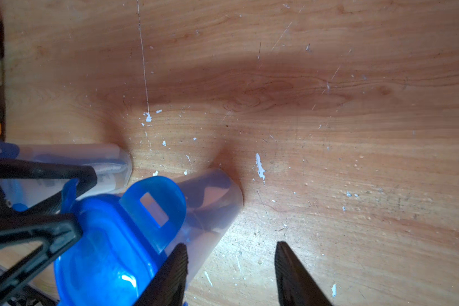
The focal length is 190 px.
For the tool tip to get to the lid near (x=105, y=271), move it 8.0 centimetres left, 3.0 centimetres down and 0.9 centimetres forward.
